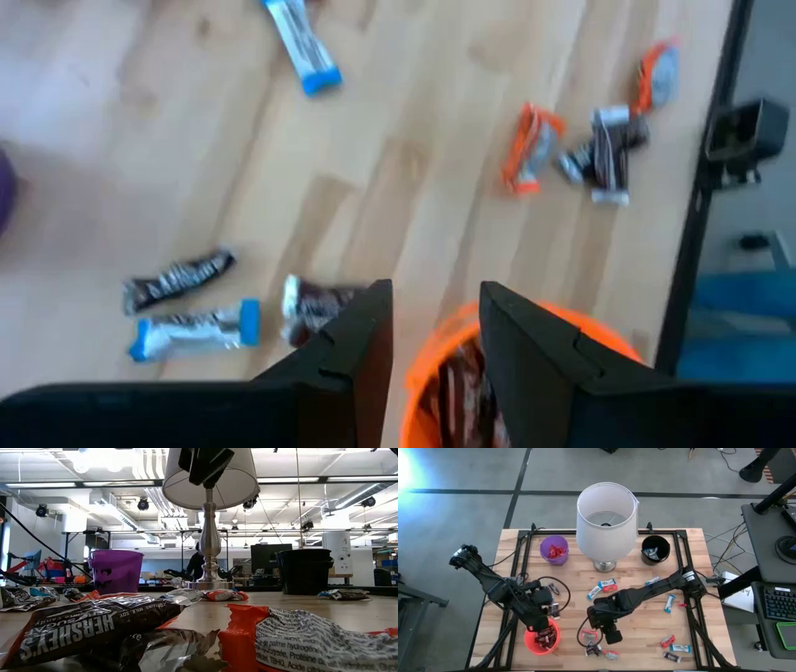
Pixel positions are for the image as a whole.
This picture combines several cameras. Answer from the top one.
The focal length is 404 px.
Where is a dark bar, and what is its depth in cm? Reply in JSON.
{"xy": [178, 281], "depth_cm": 28.9}
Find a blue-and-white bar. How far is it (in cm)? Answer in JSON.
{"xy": [198, 329], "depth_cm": 28.2}
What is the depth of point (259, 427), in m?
0.036
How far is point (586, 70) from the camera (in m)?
0.361
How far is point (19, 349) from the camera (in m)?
0.288
